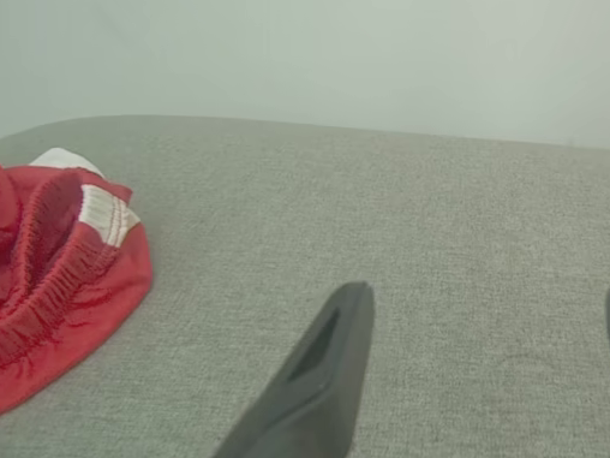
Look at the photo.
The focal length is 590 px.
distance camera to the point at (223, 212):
33.0 cm
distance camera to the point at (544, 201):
31.2 cm
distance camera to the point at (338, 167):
37.0 cm
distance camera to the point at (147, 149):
42.0 cm
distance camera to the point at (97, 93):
67.2 cm
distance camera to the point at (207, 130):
45.2 cm
